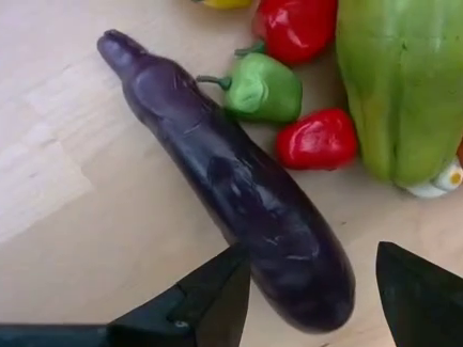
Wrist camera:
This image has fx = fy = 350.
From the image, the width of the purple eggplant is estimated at 3.0 cm.
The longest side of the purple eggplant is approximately 13.3 cm.
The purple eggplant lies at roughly 12.5 cm from the camera.
